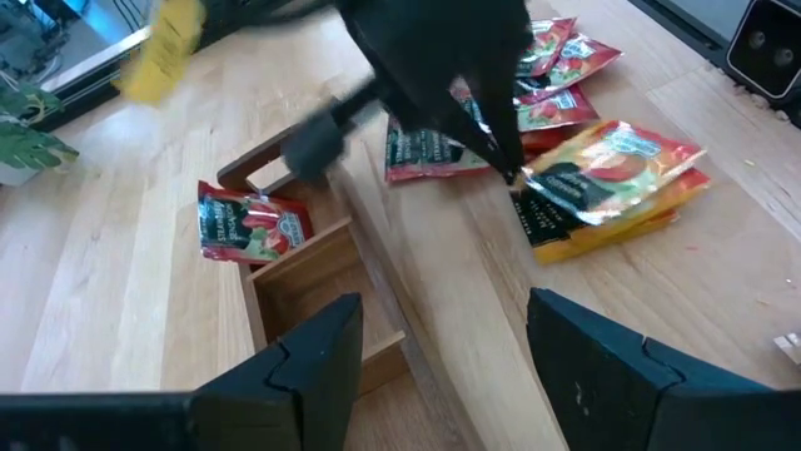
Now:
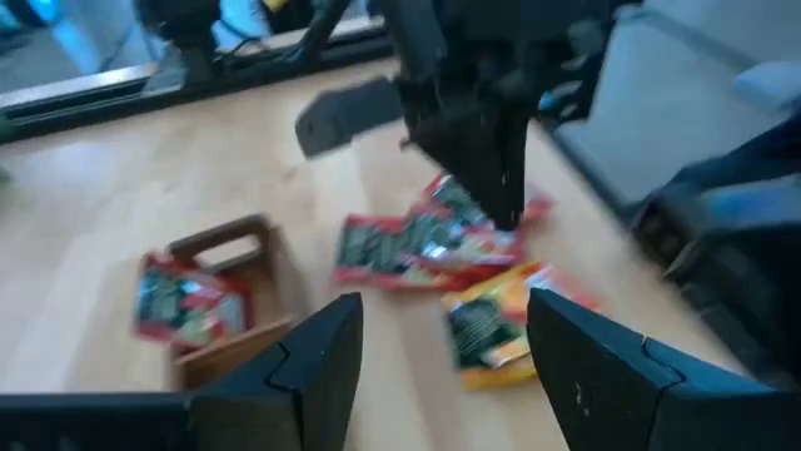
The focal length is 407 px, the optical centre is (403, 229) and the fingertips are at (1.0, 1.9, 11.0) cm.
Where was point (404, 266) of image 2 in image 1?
[458, 152]
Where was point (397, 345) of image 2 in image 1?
[462, 232]
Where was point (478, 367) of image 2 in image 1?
[552, 242]
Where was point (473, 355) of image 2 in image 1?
[545, 230]
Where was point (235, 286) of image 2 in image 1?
[290, 204]
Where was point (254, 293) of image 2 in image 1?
[310, 209]
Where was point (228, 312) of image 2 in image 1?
[287, 228]
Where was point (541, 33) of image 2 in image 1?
out of view
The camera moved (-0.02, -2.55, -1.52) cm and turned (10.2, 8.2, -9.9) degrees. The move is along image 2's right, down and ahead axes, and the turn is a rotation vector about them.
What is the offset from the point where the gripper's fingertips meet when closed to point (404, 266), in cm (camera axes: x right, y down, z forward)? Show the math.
Same point in image 1: (458, 152)
Lens distortion: small
Without the rotation = (458, 152) rotated by (-10.2, -8.2, 9.9) degrees = (405, 231)
Disparity in y = 231 - 266 = -35 px
Pixels from centre = 231 - 229 = 2 px
Depth = (focal length · move down - pixels from centre · move ahead) / disparity = (407 · (-2.55) - 2 · (-1.52)) / (-35) = (-1037.85 - (-3.04)) / (-35) = -1034.81 / (-35) = 29.6 cm
Right of the camera = (x - centre x) · depth / focal length = (404 - 403) · 29.6 / 407 = 0.1 cm
Down from the camera = (y - centre y) · depth / focal length = (266 - 229) · 29.6 / 407 = 2.7 cm
Offset = (right, down, depth) - fingertips = (0.1, 2.7, 29.6) - (1.0, 1.9, 11.0) = (-0.9, 0.8, 18.6) cm
Between the fingers? no
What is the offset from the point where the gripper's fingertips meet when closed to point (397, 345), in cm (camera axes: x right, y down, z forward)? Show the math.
Same point in image 1: (462, 232)
Lens distortion: small
Without the rotation = (462, 232) rotated by (-10.2, -8.2, 9.9) degrees = (396, 310)
Disparity in y = 310 - 345 = -35 px
Pixels from centre = 310 - 229 = 81 px
Depth = (focal length · move down - pixels from centre · move ahead) / disparity = (407 · (-2.55) - 81 · (-1.52)) / (-35) = (-1037.85 - (-123.12)) / (-35) = -914.73 / (-35) = 26.1 cm
Right of the camera = (x - centre x) · depth / focal length = (397 - 403) · 26.1 / 407 = -0.4 cm
Down from the camera = (y - centre y) · depth / focal length = (345 - 229) · 26.1 / 407 = 7.4 cm
Offset = (right, down, depth) - fingertips = (-0.4, 7.4, 26.1) - (1.0, 1.9, 11.0) = (-1.4, 5.5, 15.1) cm
Between the fingers? no
